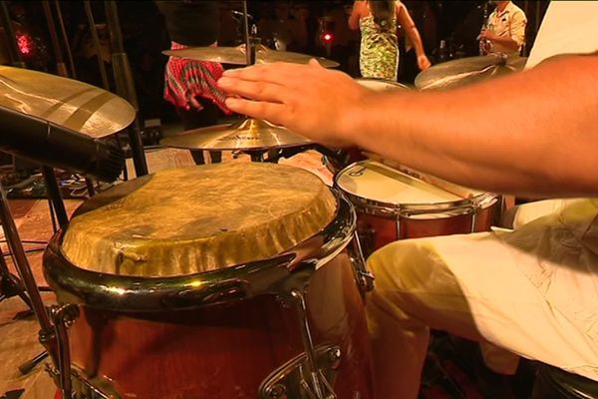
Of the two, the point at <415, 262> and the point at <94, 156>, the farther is the point at <415, 262>.
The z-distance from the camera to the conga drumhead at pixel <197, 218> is 29 inches.
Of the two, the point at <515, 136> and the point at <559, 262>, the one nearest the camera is the point at <515, 136>.
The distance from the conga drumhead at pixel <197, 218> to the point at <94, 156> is 5 inches.
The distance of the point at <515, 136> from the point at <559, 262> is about 9 inches.
